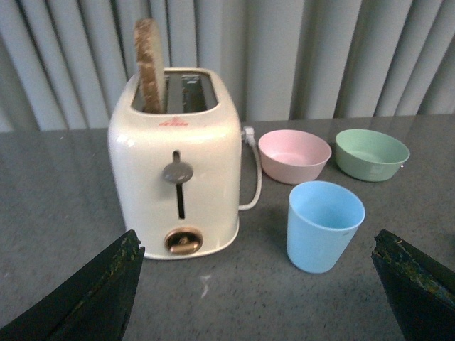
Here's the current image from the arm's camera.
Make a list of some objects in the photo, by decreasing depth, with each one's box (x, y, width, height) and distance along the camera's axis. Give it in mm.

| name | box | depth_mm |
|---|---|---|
| green cup | [336, 129, 74, 53] | 528 |
| pink cup | [258, 129, 73, 56] | 505 |
| light blue cup | [287, 181, 78, 93] | 328 |
| bread slice | [134, 18, 32, 96] | 266 |
| cream toaster | [108, 67, 134, 192] | 223 |

